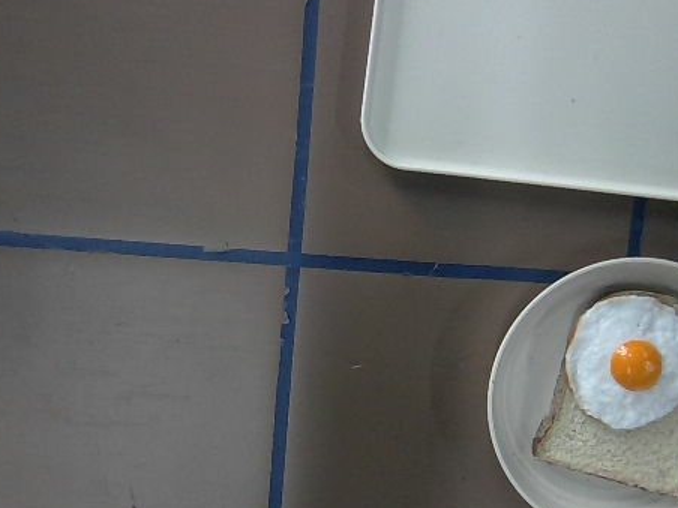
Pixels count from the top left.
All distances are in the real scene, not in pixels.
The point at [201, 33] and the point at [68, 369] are 25.4 cm apart.
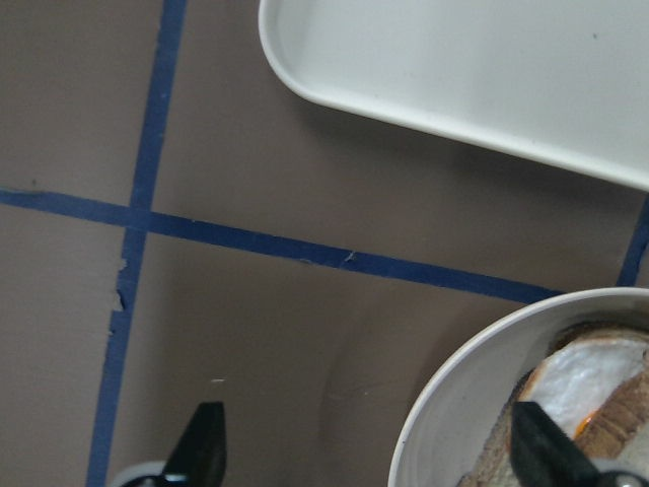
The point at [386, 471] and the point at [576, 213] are 16.3 cm apart.
